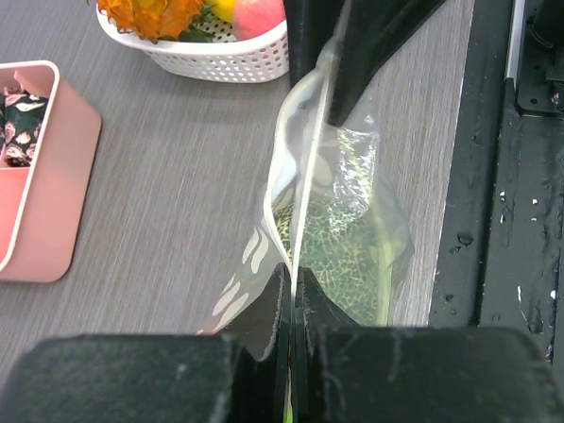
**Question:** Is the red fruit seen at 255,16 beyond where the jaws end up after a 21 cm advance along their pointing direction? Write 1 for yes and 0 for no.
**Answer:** 1

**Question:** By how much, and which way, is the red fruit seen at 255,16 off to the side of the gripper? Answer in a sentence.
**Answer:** In the left-right direction, the red fruit seen at 255,16 is displaced from the claw by 1.7 in left.

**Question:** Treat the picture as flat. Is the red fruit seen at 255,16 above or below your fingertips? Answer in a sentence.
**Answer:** The red fruit seen at 255,16 appears above the fingertips in the picture.

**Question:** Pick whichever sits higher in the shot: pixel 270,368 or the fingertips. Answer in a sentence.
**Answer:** The fingertips are higher in the shot.

